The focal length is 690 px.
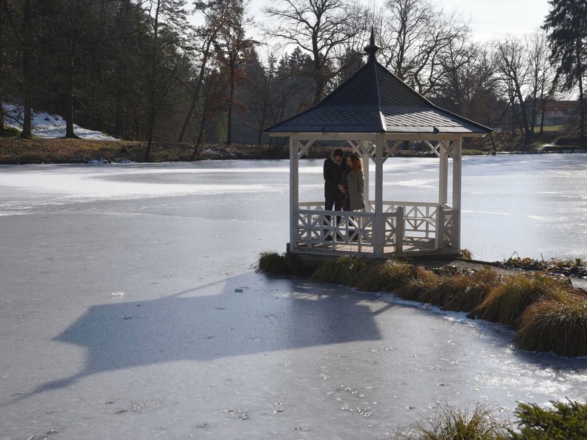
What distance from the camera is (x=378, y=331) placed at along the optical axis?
7.66 meters

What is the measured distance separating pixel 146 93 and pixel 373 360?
41.1m

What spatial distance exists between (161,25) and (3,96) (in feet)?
41.6

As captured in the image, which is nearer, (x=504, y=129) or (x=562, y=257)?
(x=562, y=257)

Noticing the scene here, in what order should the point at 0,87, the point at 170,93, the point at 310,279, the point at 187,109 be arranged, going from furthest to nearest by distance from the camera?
the point at 187,109, the point at 170,93, the point at 0,87, the point at 310,279

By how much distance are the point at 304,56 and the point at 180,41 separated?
1220cm

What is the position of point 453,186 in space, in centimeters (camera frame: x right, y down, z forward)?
(267, -56, 1157)

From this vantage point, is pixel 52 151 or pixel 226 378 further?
pixel 52 151

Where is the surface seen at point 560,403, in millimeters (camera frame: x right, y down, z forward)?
(1496, 1032, 3890)

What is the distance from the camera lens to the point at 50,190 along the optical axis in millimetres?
23145

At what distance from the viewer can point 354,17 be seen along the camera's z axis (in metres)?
48.2

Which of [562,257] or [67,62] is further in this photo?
[67,62]

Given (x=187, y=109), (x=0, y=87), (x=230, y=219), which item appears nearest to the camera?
(x=230, y=219)

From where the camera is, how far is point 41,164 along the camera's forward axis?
35.0 m

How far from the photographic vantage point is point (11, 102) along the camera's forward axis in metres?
41.2

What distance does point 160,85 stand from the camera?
43.3 meters

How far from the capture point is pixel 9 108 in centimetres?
4677

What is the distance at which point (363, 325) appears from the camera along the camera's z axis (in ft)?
26.1

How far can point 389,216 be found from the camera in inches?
432

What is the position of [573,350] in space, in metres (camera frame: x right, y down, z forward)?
(2.70, 1.26, 6.70)

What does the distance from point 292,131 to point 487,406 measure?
256 inches

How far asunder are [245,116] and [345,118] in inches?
2659

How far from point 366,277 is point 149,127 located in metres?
34.6
